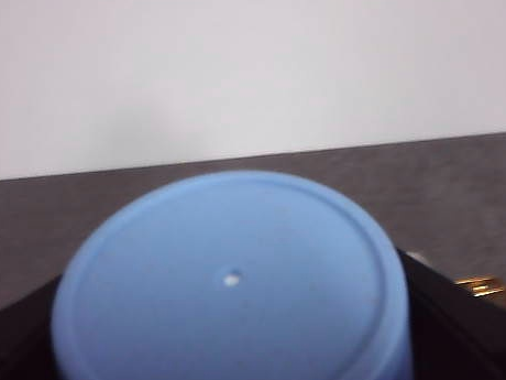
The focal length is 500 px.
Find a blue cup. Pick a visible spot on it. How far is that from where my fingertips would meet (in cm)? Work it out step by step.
Where the fingertips would meet: at (246, 251), depth ≈ 13.3 cm
Blue cup: at (237, 292), depth ≈ 8.2 cm
Ahead = object depth - fingertip depth = 8.2 - 13.3 = -5.1 cm
Right of the fingertips ≈ -0.2 cm
Down from the fingertips ≈ -0.3 cm
Total distance = √(ahead² + right² + down²) = √((-5.1)² + (-0.2)² + (-0.3)²) = 5.1 cm
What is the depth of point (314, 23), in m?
0.69
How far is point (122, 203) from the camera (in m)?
0.65
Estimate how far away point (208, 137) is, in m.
0.73
